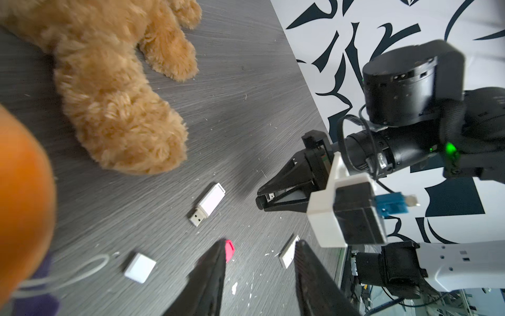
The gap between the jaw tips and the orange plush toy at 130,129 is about 107 millimetres.
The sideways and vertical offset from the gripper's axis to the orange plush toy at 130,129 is 84 millimetres to the left and 48 millimetres up.
